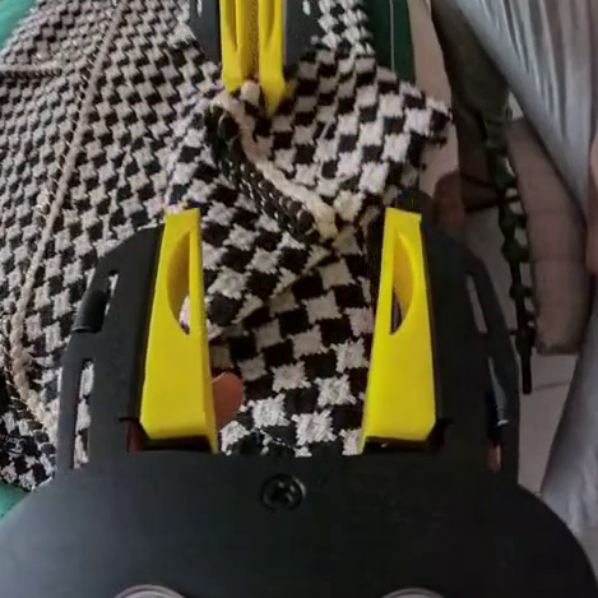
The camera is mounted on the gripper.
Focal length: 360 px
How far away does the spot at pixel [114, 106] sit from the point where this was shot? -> approx. 13.3 inches
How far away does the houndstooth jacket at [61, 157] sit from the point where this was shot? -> approx. 13.6 inches
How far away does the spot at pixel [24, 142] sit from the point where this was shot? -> approx. 14.2 inches
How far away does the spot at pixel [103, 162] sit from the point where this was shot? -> approx. 12.9 inches
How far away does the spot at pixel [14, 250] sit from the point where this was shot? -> approx. 12.5 inches
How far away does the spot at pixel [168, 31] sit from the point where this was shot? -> approx. 13.9 inches
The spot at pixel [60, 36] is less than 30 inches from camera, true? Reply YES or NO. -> YES
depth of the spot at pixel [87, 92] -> approx. 13.4 inches
